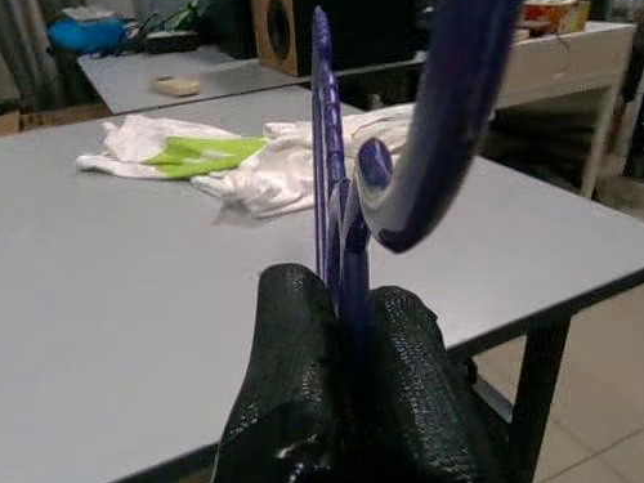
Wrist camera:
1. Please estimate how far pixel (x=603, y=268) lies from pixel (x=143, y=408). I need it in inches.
Somewhere around 12.6 inches.
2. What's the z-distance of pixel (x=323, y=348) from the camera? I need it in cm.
About 6.8 centimetres.
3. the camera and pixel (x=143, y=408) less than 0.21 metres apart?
no
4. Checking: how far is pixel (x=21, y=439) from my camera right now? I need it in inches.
It's about 10.3 inches away.
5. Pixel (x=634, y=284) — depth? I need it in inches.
14.8 inches.
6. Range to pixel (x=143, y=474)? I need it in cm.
It's 23.4 centimetres away.
